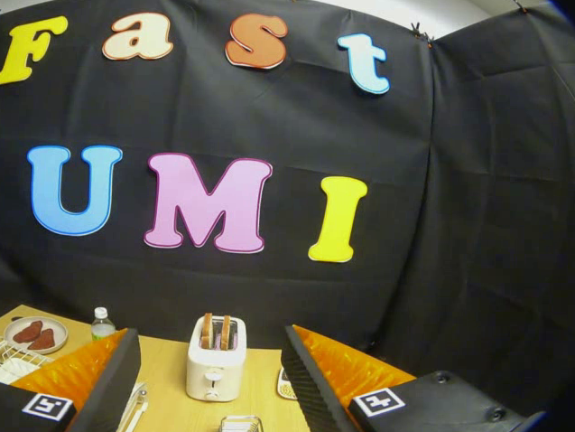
* **farther of the point at (225, 205) and the wooden table at (180, 429):** point at (225, 205)
* **farther of the point at (168, 122) and the point at (377, 104):** point at (377, 104)
* **farther of the point at (130, 86) and the point at (467, 204):** point at (467, 204)
